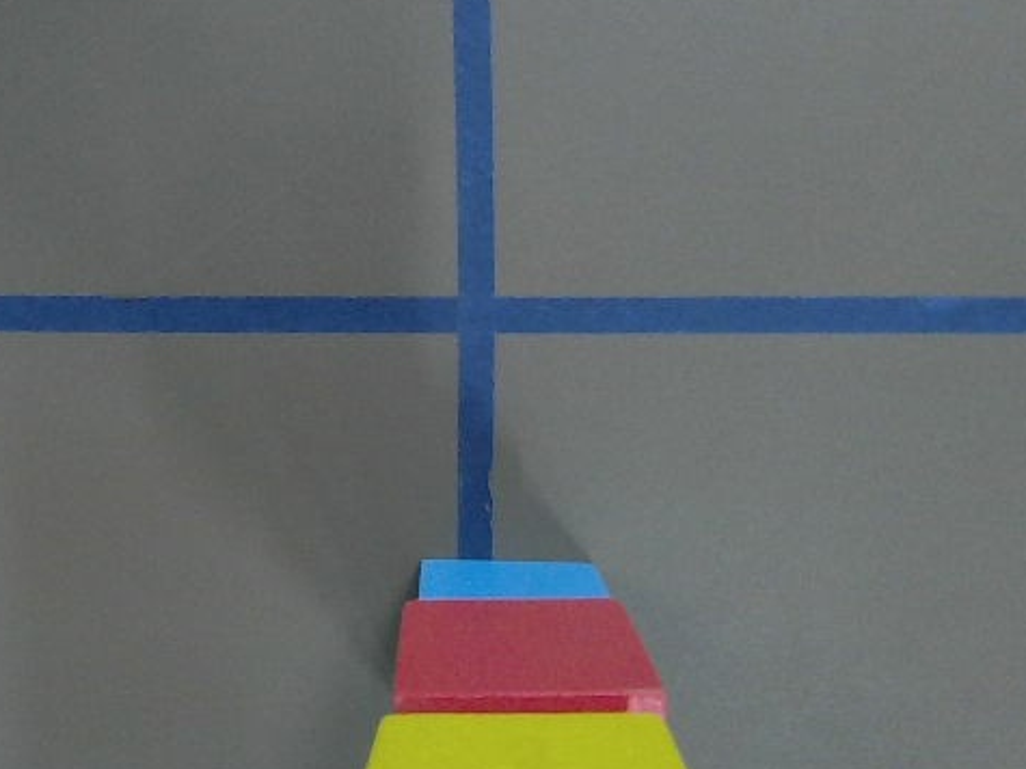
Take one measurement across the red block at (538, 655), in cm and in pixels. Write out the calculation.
Physical size ≈ 5.2 cm
Edges: (399, 653), (651, 657)
Size in pixels = √((651 - 399)² + (657 - 653)²) = 252 px
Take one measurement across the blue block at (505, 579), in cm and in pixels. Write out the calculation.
Physical size ≈ 4.9 cm
Edges: (420, 579), (601, 579)
Size in pixels = 601 - 420 = 181 px
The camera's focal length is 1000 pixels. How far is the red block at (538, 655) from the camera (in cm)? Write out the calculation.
Distance = focal length × physical size / size in pixels = 1000 × 5.2 / 252 = 20.6 cm
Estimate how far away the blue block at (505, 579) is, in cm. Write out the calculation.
Distance = focal length × physical size / size in pixels = 1000 × 4.9 / 181 = 27.1 cm
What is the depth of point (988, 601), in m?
0.286
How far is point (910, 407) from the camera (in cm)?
27.9
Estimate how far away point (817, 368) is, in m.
0.277
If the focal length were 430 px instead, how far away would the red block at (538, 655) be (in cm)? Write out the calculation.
Distance = focal length × physical size / size in pixels = 430 × 5.2 / 252 = 8.9 cm
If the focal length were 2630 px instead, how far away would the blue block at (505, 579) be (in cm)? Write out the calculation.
Distance = focal length × physical size / size in pixels = 2630 × 4.9 / 181 = 71.2 cm
